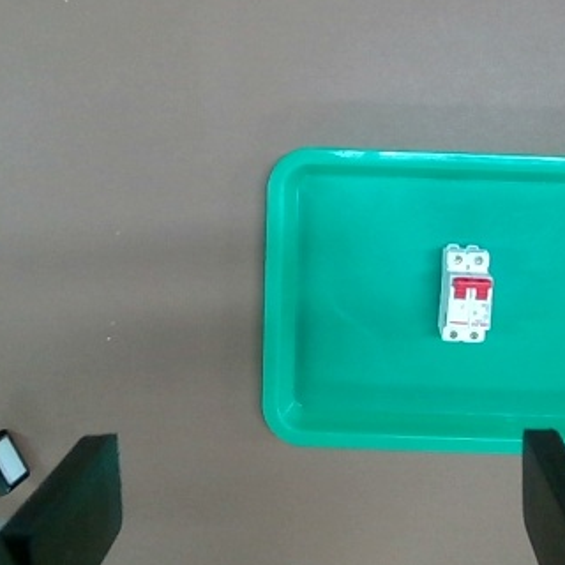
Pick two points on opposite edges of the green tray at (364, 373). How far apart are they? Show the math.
Actual span: about 26.1 cm
Edge pixels: (451, 449), (460, 154)
Span in the image = sqrt((460 - 451)^2 + (449 - 154)^2) = 295 px
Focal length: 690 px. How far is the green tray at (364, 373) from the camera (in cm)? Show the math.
Distance = focal length * actual span / span in the image = 690 * 26.1 / 295 = 61.0 cm
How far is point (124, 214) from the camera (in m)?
0.618
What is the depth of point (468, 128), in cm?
61.1
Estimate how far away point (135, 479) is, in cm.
63.4
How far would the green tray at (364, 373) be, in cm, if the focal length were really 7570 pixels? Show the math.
Distance = focal length * actual span / span in the image = 7570 * 26.1 / 295 = 669.8 cm
